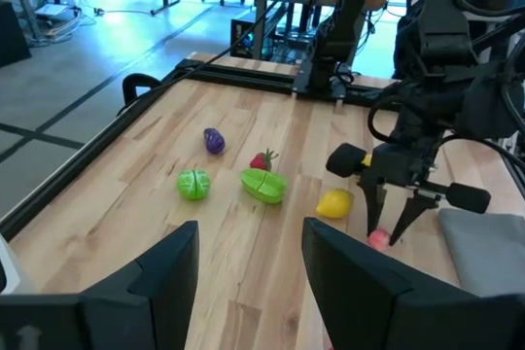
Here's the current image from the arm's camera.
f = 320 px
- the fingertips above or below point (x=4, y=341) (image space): above
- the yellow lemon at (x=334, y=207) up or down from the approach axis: down
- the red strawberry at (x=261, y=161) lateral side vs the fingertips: right
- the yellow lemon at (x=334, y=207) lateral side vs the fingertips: right
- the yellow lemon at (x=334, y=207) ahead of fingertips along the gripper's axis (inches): 12.4
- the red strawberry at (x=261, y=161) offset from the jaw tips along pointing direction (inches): 16.6
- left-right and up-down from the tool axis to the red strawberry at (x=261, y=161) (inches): right: 2.3, down: 4.0
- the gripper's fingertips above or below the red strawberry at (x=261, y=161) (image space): below
